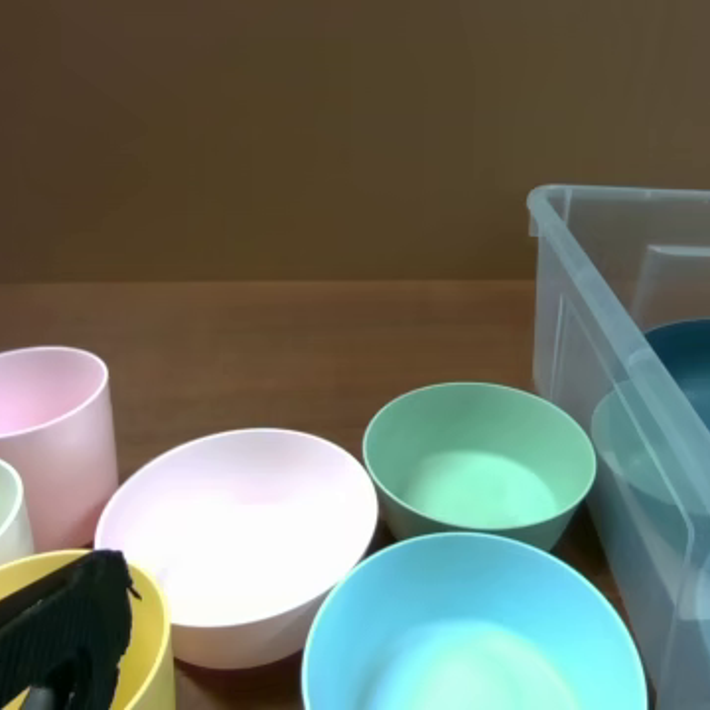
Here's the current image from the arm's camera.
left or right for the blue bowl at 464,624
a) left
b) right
b)
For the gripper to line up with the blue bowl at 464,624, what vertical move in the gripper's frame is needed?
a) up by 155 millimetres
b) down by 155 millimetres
b)
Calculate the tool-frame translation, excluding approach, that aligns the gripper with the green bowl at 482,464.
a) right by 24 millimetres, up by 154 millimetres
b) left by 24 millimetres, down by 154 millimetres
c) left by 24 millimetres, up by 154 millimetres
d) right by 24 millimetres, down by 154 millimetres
d)
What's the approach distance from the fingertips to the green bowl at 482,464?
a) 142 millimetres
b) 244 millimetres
b)
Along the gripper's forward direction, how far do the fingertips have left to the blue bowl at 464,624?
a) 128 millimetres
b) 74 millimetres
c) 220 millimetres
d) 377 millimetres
a)
